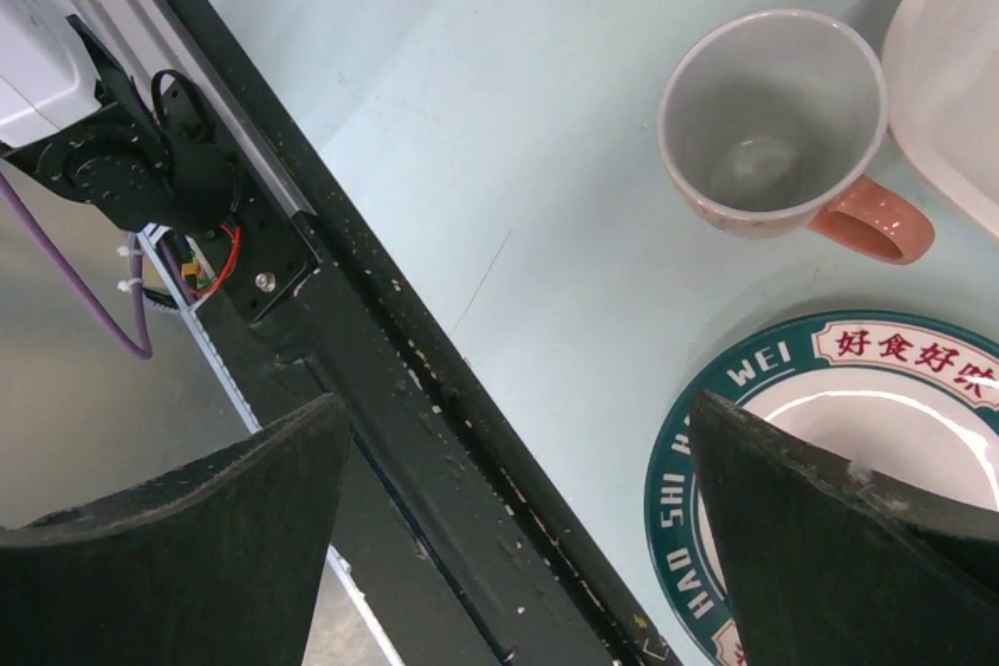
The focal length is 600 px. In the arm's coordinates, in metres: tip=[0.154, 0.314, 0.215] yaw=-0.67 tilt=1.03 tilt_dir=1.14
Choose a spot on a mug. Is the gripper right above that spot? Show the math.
Mug: at (773, 125)
Spot straight below the gripper: (646, 398)
Offset right in the image: about 0.070 m
Offset up in the image: about 0.134 m
Image right, in the arm's axes = (cos(yaw), sin(yaw)) = (cos(-0.67), sin(-0.67)) = (0.784, -0.621)
Image up, in the arm's axes = (-sin(yaw), cos(yaw)) = (0.621, 0.784)
Move = offset right * image right + offset up * image up = 0.070 * (0.784, -0.621) + 0.134 * (0.621, 0.784) = (0.138, 0.062) m
New position = tip + move = (0.154, 0.314) + (0.138, 0.062) = (0.292, 0.376) m
Length of the move = sqrt(0.138^2 + 0.062^2) = 0.151 m
Lined up (within 0.02 m)? 0.151 >= 0.02, so no
